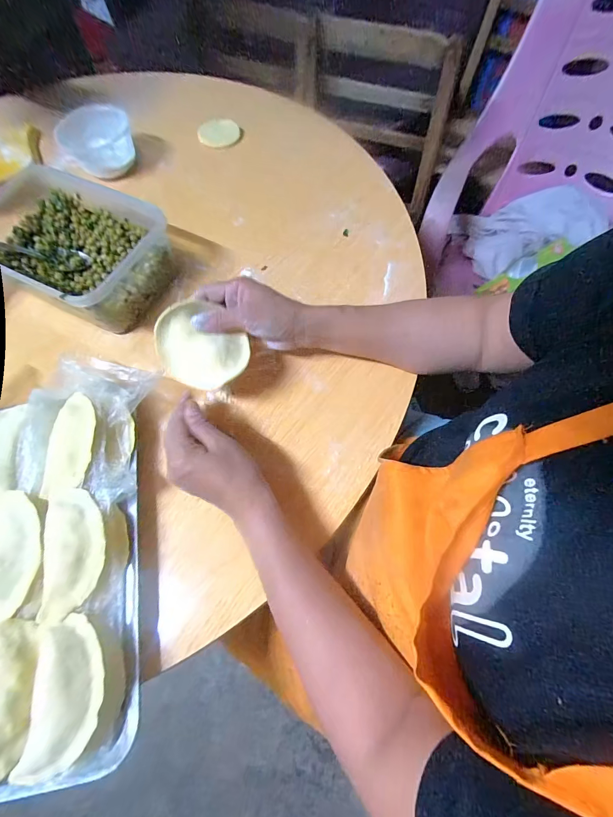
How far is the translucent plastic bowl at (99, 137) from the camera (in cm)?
56.3
